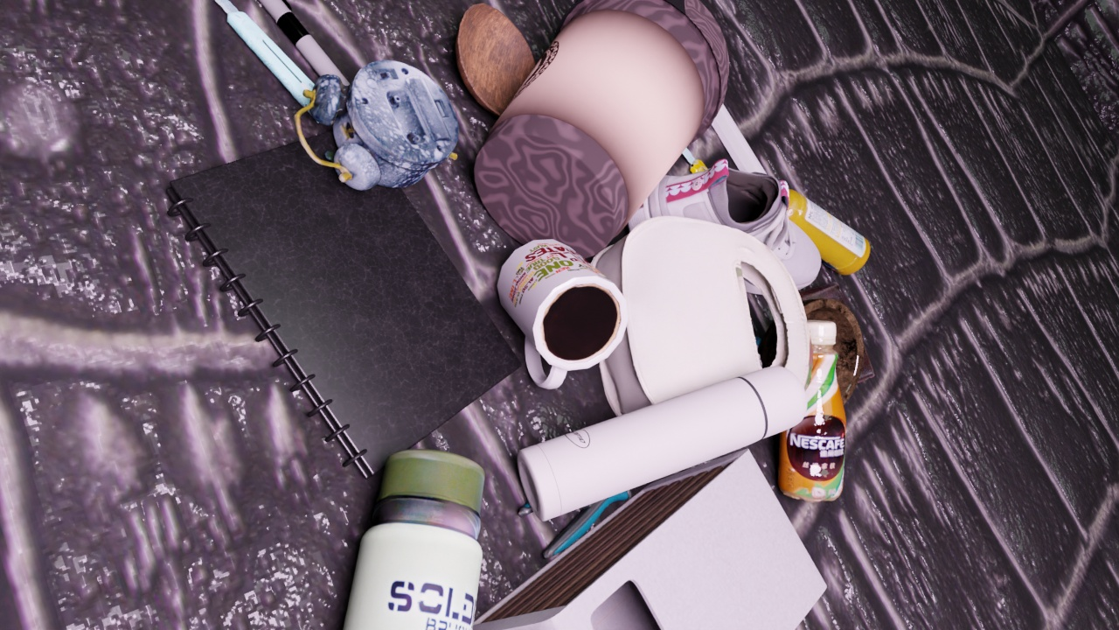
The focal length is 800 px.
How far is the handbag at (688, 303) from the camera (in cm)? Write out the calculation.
Edges: (600, 364), (809, 364)
Actual span ≈ 18.7 cm
Apparent span = 809 - 600 = 209 px
Depth = focal length × actual span / apparent span = 800 × 18.7 / 209 = 71.6 cm
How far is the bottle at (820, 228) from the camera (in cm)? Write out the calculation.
Edges: (779, 190), (869, 254)
Actual span ≈ 13.0 cm
Apparent span = √((869 - 779)² + (254 - 190)²) = 110 px
Depth = focal length × actual span / apparent span = 800 × 13.0 / 110 = 94.5 cm
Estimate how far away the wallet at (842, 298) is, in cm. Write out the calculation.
Edges: (819, 286), (863, 382)
Actual span ≈ 12.0 cm
Apparent span = √((863 - 819)² + (382 - 286)²) = 106 px
Depth = focal length × actual span / apparent span = 800 × 12.0 / 106 = 90.6 cm
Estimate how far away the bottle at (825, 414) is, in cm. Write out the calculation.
Edges: (819, 320), (809, 500)
Actual span ≈ 17.1 cm
Apparent span = √((819 - 809)² + (500 - 320)²) = 180 px
Depth = focal length × actual span / apparent span = 800 × 17.1 / 180 = 76.0 cm
